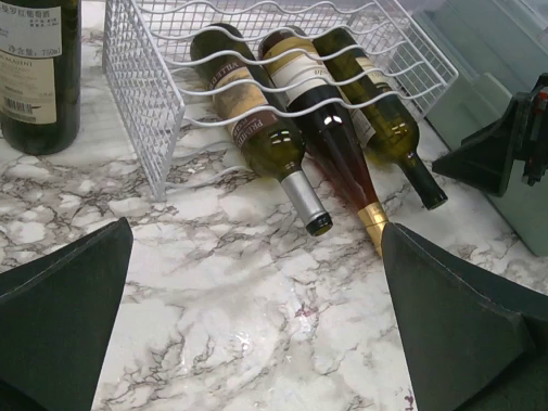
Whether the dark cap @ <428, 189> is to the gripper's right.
Yep
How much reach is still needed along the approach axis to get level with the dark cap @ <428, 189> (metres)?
0.251 metres
